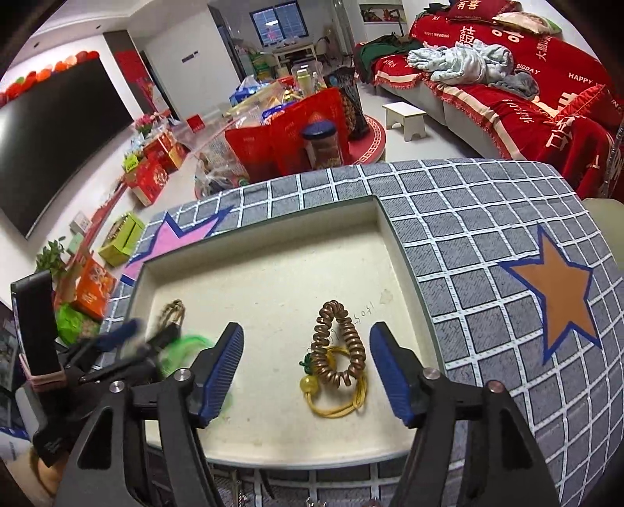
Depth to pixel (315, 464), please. Roughly 4.0 in from the viewpoint.
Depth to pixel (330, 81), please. Roughly 22.8 in from the viewpoint.
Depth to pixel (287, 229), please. Roughly 9.3 in from the viewpoint.
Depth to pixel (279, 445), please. Roughly 5.5 in from the viewpoint.
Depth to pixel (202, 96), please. Roughly 127.4 in from the viewpoint.
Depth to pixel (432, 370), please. Roughly 2.8 in from the viewpoint.
